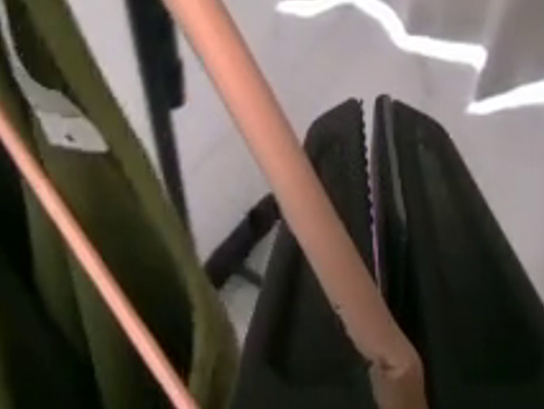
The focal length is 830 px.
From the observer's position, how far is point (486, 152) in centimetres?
139.3

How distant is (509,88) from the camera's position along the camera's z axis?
4.609ft

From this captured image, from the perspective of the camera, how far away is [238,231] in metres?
1.309

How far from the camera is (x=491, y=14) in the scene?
1.330 m

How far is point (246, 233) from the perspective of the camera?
1.309 m

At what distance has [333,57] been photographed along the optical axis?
1.501m

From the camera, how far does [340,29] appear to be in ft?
5.042
